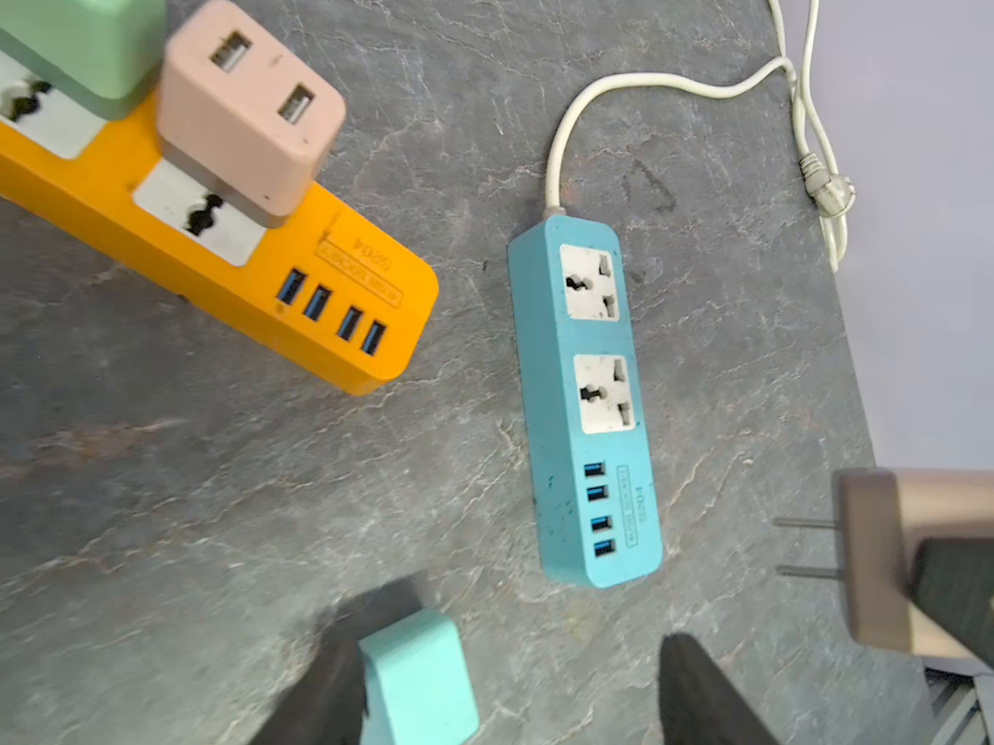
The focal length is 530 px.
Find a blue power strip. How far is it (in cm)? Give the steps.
Position in the image: (584, 409)
Edge pixels: (525, 408), (640, 392)
Apparent size = √((640 - 525)² + (408 - 392)²) = 116 px
Physical size ≈ 5.6 cm
Depth = focal length × physical size / apparent size = 530 × 5.6 / 116 = 25.6 cm
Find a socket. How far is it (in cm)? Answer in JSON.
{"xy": [331, 251], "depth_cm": 18.7}
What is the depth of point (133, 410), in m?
0.172
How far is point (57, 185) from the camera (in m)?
0.147
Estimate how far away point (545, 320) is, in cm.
24.4
